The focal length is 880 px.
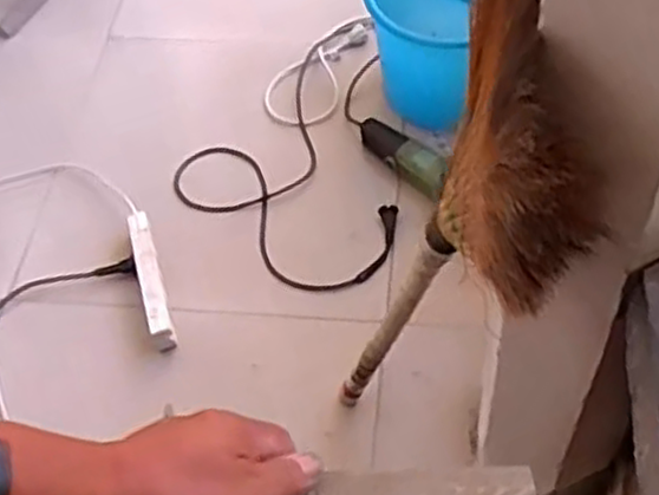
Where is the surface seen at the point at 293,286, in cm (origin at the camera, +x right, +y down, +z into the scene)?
(-5.7, 6.2, 141.1)

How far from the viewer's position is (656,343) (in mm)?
619

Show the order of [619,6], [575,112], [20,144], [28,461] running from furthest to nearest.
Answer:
[20,144], [575,112], [619,6], [28,461]

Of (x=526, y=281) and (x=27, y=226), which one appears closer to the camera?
(x=526, y=281)

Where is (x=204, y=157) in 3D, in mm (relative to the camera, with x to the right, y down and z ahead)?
(-218, -159, 1557)

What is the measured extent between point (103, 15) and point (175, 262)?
1.967ft

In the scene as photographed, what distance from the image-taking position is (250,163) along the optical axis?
5.052ft

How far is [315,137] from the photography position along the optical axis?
1.534 metres

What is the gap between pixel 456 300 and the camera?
1.283 meters

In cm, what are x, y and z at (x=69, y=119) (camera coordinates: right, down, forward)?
(-46.5, -23.0, 159.9)

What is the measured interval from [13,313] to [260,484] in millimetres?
1047

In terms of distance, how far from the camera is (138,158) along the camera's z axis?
1.547 metres

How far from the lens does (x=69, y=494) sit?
410 millimetres

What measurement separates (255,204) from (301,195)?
0.262 feet

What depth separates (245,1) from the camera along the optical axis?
6.207 ft

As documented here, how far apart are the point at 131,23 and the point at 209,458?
147.5 centimetres

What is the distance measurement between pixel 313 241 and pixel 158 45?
22.73 inches

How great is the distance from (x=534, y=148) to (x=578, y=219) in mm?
50

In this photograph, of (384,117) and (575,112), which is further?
(384,117)

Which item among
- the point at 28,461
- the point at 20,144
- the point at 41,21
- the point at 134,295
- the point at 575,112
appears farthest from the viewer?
the point at 41,21

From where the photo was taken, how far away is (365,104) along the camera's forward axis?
1.519 metres

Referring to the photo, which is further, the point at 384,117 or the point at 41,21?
the point at 41,21

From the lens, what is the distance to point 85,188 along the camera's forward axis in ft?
5.006
